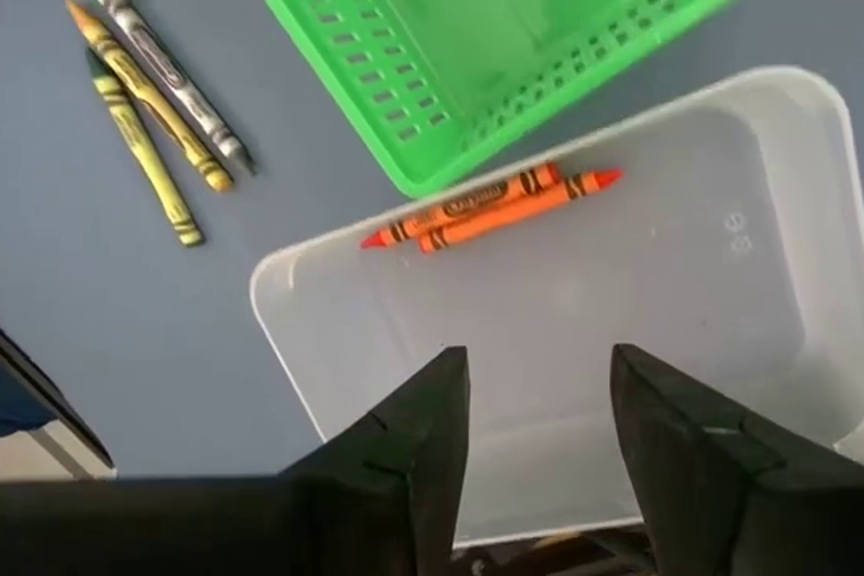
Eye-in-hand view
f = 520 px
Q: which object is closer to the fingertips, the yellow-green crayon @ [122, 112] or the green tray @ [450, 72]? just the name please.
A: the green tray
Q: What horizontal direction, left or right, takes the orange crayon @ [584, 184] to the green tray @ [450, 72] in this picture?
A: left
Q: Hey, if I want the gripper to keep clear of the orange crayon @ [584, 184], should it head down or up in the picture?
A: down
